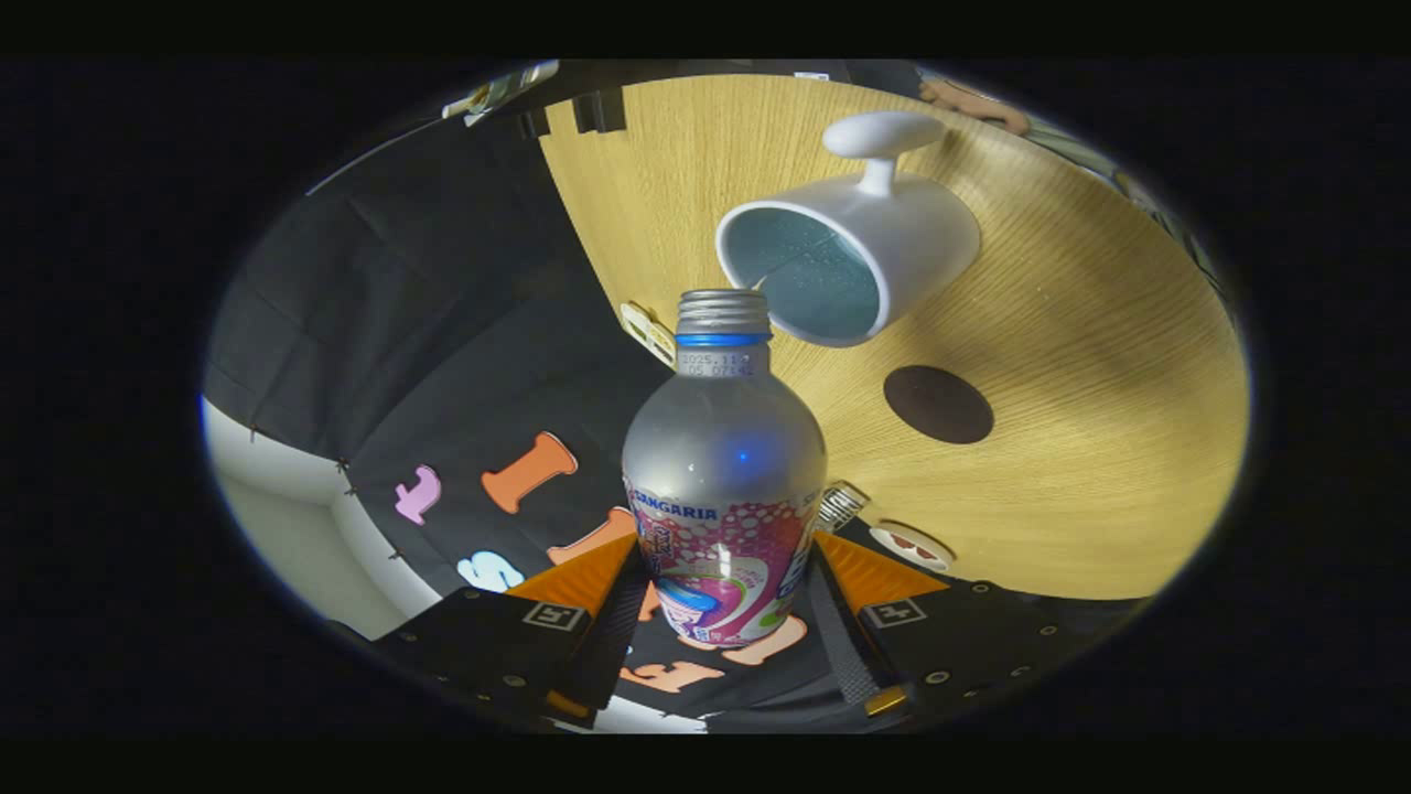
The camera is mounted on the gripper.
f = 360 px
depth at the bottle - 9.0 centimetres
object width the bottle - 5.8 centimetres
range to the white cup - 7.8 centimetres
